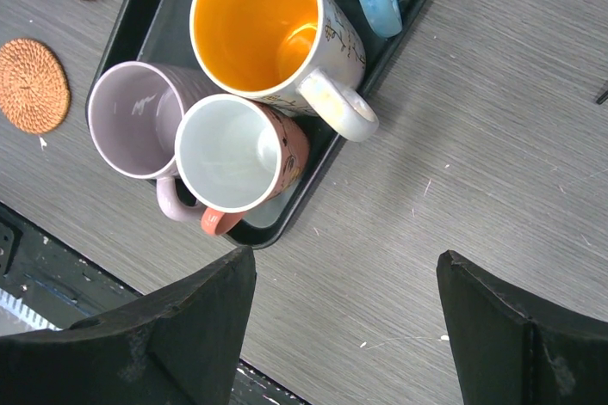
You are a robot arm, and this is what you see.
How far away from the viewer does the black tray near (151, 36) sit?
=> 36.6 cm
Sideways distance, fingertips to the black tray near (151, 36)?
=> 19.6 cm left
